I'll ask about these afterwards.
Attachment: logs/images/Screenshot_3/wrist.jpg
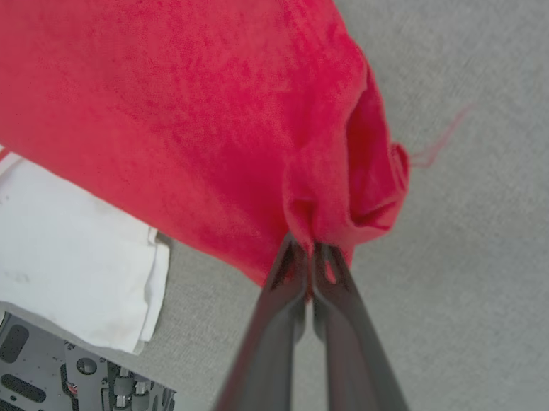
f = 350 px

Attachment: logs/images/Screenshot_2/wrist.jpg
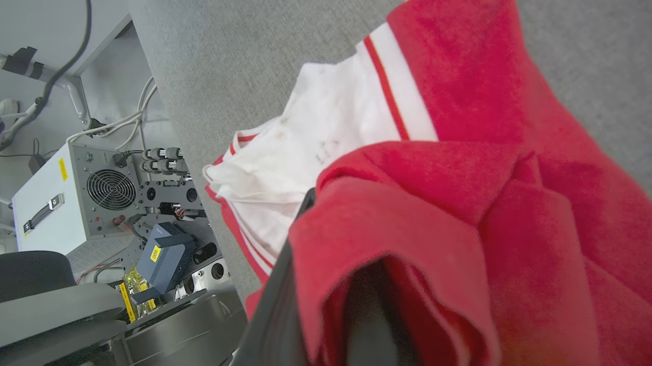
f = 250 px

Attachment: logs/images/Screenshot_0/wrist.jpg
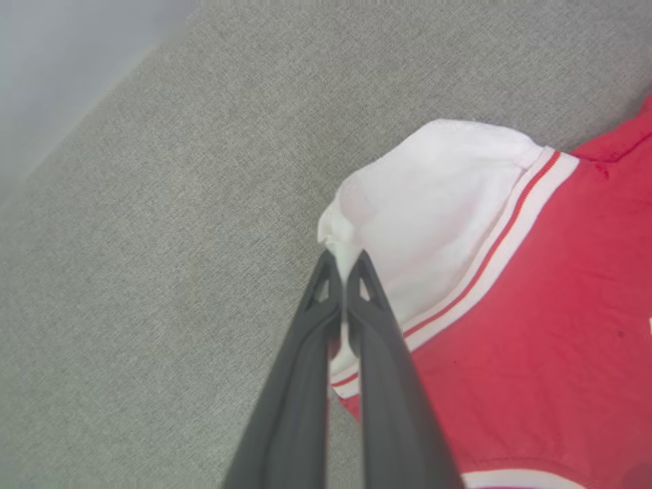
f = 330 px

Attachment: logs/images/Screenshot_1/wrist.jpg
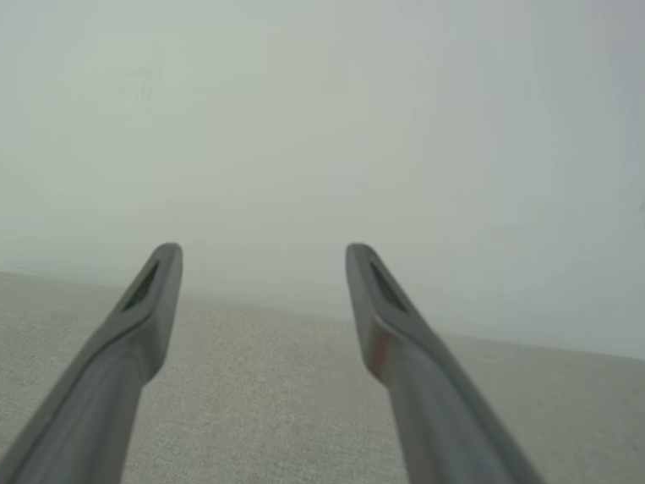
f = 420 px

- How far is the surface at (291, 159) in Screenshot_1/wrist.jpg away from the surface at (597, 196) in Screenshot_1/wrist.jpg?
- That's roughly 41.7 centimeters.
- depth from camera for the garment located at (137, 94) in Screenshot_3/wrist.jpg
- The garment located at (137, 94) in Screenshot_3/wrist.jpg sits about 15.7 centimeters away.
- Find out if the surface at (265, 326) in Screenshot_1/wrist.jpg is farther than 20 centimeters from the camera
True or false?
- True
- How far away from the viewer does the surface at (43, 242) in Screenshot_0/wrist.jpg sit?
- 23.2 centimeters.
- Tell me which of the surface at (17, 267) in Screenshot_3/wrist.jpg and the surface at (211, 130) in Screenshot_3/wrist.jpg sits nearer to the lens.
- The surface at (211, 130) in Screenshot_3/wrist.jpg is closer to the camera.
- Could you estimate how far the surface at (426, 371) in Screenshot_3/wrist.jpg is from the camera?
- It's roughly 21.0 centimeters from the lens.
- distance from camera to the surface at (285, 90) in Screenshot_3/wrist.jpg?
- The surface at (285, 90) in Screenshot_3/wrist.jpg sits about 15.4 centimeters away.
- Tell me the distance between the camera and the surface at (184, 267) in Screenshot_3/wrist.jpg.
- About 19.4 centimeters from the camera.
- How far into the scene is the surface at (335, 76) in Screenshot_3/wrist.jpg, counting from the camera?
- The surface at (335, 76) in Screenshot_3/wrist.jpg sits about 14.7 centimeters away.
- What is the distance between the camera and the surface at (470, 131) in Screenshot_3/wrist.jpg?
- The camera is 17.5 centimeters from the surface at (470, 131) in Screenshot_3/wrist.jpg.
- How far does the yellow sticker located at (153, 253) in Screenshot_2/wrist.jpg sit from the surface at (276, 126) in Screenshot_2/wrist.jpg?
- They're about 41.6 centimeters apart.
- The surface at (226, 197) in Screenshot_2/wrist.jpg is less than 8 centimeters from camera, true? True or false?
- False
